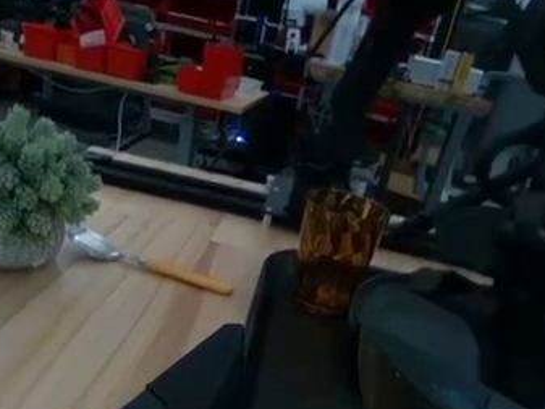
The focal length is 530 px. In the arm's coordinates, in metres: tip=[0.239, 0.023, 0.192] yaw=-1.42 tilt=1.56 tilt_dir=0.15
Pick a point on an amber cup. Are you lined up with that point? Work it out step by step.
Amber cup: pixel (338, 251)
Where the gripper would land if it went straight down: below the picture
Offset right in the picture ≈ 0.088 m
Offset up in the picture ≈ 0.396 m
Picture right, in the arm's axes = (cos(yaw), sin(yaw)) = (cos(-1.42), sin(-1.42)) = (0.150, -0.989)
Picture up, in the arm's axes = (-sin(yaw), cos(yaw)) = (0.989, 0.150)
Move = offset right × picture right + offset up × picture up = 0.088 × (0.150, -0.989) + 0.396 × (0.989, 0.150) = (0.405, -0.028) m
Target = tip + move = (0.239, 0.023) + (0.405, -0.028) = (0.644, -0.005) m
Length of the move = √(0.405² + (-0.028)²) = 0.406 m
Lined up (within 0.02 m)? 0.406 ≥ 0.02, so no
